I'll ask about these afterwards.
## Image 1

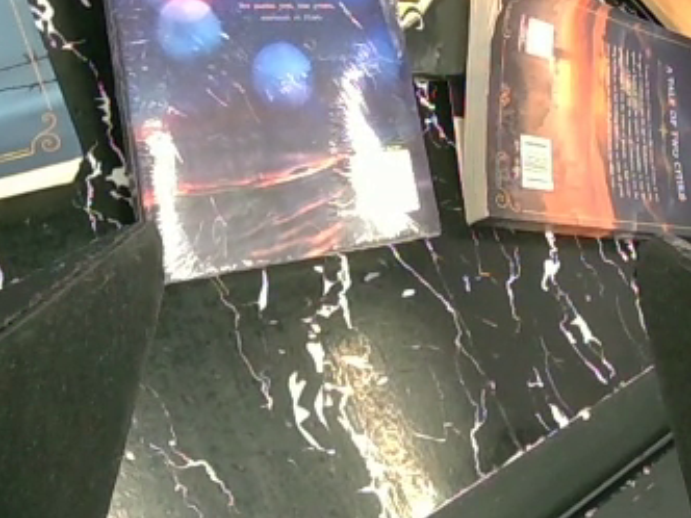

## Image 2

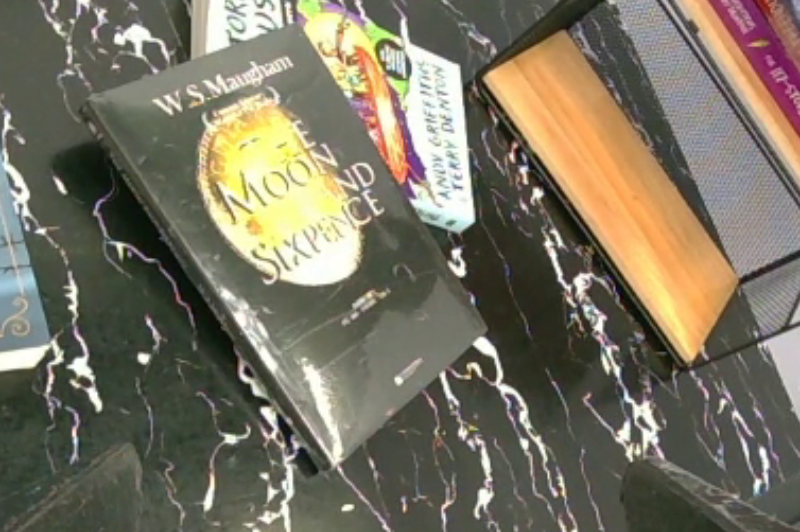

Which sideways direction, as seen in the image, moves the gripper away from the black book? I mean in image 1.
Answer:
left
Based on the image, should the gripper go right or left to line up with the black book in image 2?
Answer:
left
